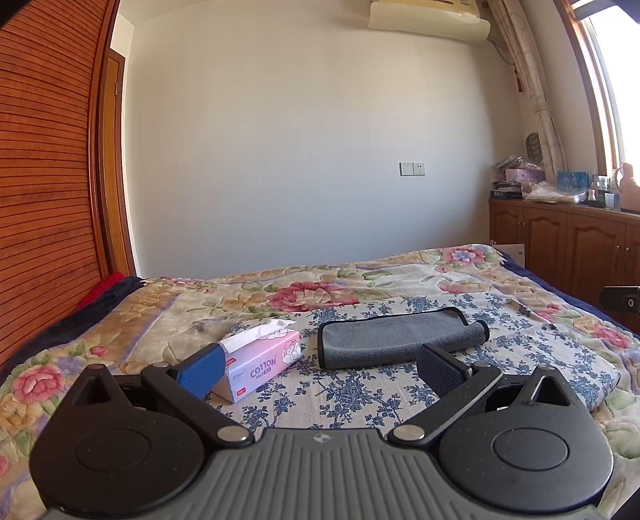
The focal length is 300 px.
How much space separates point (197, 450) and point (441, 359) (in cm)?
9.4

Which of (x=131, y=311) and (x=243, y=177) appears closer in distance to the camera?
(x=131, y=311)

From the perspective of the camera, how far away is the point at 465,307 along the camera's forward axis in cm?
64.0

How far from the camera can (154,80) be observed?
1.458 metres

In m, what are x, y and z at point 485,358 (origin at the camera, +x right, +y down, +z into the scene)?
(0.262, 0.131, 0.419)

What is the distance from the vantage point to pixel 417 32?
1.459 metres

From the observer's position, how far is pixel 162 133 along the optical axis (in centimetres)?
157.4

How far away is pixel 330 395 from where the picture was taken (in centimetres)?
38.5

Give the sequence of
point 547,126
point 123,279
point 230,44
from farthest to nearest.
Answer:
point 230,44
point 547,126
point 123,279

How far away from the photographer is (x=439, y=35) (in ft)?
4.749

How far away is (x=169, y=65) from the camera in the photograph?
144.1 centimetres

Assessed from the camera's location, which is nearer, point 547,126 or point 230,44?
point 547,126

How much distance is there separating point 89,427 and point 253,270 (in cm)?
184.7

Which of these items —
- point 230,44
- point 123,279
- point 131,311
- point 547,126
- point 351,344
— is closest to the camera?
point 351,344

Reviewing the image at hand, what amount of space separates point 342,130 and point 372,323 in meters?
1.457

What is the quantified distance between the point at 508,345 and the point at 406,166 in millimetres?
1545

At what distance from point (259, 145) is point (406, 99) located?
98.6 cm

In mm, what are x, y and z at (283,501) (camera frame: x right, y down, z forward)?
(-7, 39, 41)

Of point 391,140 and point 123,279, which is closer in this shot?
point 123,279

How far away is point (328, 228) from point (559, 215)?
134.8cm

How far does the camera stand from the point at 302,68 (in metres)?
1.536

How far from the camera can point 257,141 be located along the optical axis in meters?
1.647

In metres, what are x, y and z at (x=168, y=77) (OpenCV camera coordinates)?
(-1.041, -1.339, 1.467)
